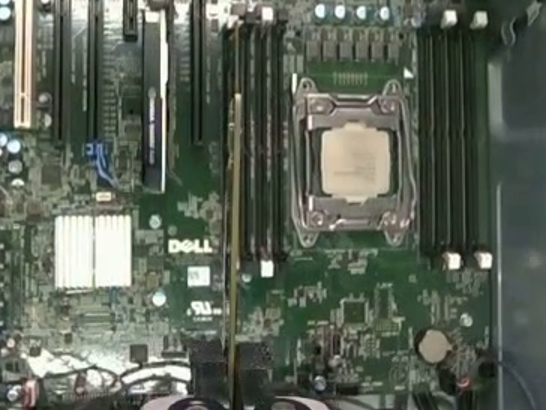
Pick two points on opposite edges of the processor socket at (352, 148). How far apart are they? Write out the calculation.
True size ≈ 8.3 cm
Edge pixels: (351, 96), (354, 231)
Apparent size = √((354 - 351)² + (231 - 96)²) = 135 px
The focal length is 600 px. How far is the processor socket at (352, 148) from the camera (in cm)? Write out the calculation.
Depth = focal length · true size / apparent size = 600 · 8.3 / 135 = 36.9 cm
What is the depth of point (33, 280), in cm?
34.9
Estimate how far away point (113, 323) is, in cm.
35.3
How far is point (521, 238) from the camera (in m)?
0.350
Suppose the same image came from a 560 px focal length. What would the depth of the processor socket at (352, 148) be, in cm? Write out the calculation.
Depth = focal length · true size / apparent size = 560 · 8.3 / 135 = 34.4 cm
